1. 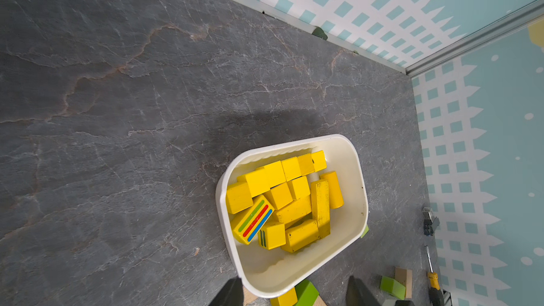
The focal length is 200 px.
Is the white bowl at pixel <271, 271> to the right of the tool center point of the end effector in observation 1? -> no
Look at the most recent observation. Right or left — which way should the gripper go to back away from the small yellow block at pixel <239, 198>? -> right
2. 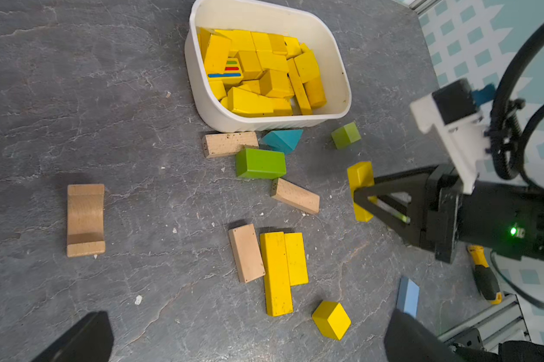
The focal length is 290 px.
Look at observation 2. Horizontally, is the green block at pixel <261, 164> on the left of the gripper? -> no
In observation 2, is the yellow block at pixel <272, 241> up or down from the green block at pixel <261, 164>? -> down
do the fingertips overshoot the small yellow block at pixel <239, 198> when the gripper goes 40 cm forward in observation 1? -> yes
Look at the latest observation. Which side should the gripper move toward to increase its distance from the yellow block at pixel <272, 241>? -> left
